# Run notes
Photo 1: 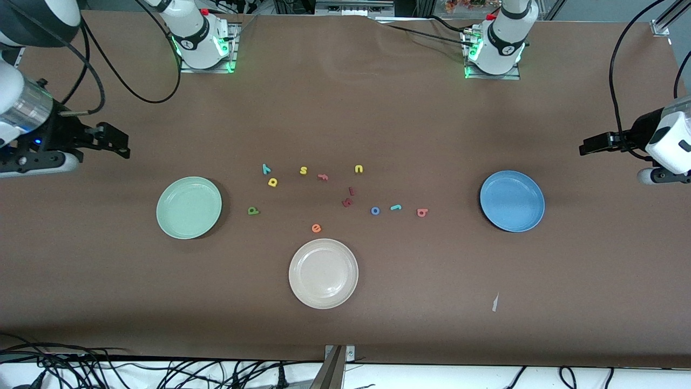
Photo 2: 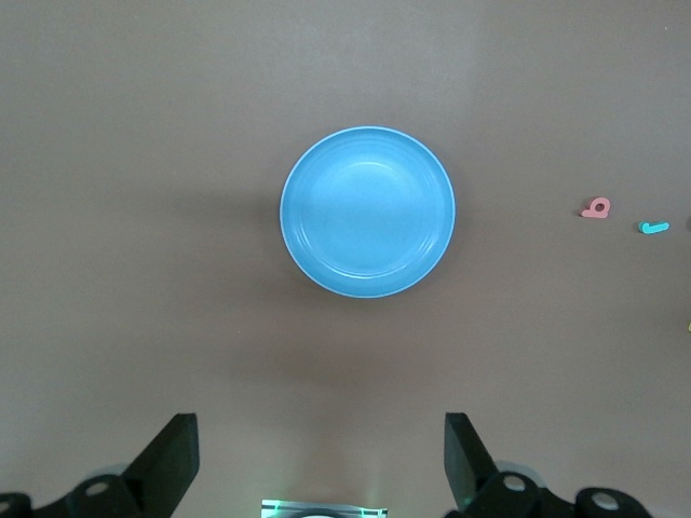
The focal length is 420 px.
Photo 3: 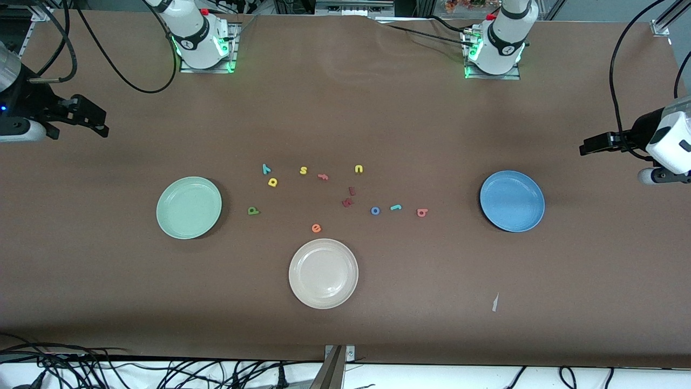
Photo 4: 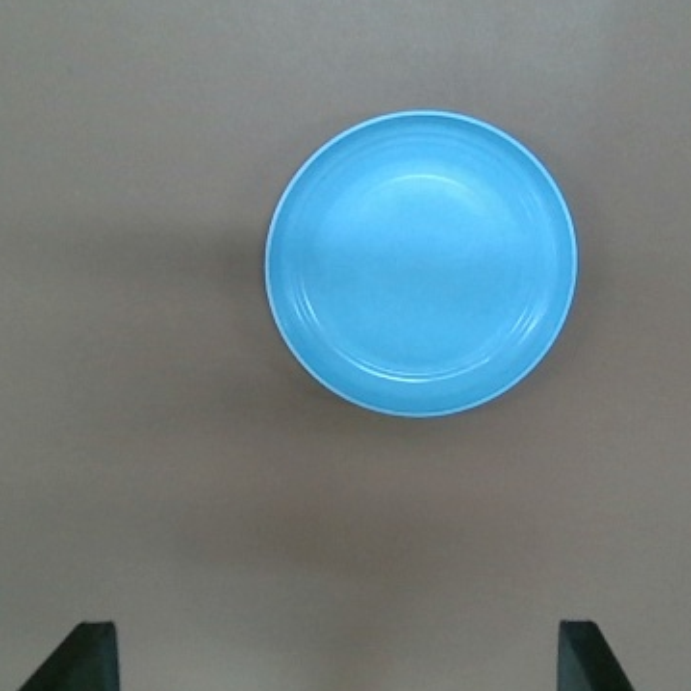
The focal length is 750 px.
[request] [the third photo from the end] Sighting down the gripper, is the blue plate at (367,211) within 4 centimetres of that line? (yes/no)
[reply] no
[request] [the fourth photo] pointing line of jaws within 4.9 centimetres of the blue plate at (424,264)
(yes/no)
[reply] no
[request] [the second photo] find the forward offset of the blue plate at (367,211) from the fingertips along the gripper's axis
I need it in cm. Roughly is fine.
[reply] approx. 34 centimetres
